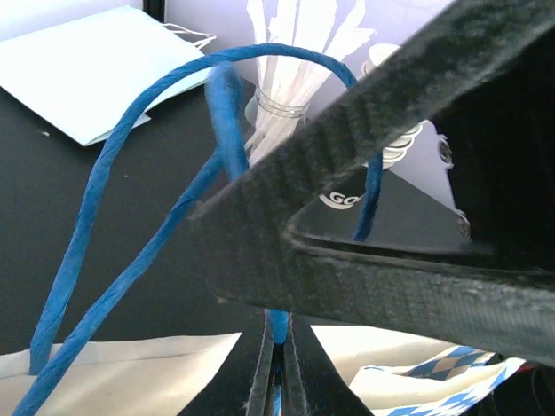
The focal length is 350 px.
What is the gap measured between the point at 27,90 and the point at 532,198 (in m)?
0.52

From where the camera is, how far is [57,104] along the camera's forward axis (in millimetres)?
422

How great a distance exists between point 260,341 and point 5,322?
31.8 cm

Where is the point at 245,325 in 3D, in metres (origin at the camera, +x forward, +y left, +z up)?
(0.343, 0.032, -0.117)

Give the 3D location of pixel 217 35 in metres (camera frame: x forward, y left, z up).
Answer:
(0.648, 0.113, 0.323)

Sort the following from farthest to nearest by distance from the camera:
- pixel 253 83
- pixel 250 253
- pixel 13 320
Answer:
1. pixel 253 83
2. pixel 13 320
3. pixel 250 253

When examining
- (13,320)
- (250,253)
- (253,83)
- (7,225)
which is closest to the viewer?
(250,253)

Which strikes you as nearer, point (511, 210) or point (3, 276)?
point (511, 210)

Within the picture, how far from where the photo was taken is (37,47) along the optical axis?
46.6 cm

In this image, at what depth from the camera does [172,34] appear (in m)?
0.57

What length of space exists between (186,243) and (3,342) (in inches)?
6.87

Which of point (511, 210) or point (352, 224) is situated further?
point (352, 224)

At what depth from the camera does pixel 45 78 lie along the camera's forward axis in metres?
0.44

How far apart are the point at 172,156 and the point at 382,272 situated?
43.1 cm

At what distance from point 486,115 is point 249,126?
0.36 meters

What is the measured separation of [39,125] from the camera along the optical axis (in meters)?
0.42

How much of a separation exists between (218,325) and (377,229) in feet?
0.83

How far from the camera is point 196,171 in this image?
0.45 metres

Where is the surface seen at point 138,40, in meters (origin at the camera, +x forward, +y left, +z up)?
(0.537, 0.215, 0.260)

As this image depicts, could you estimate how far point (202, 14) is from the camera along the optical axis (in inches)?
25.22

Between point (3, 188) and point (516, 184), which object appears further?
point (3, 188)

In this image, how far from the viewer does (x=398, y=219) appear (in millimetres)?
499

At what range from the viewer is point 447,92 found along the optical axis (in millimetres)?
43
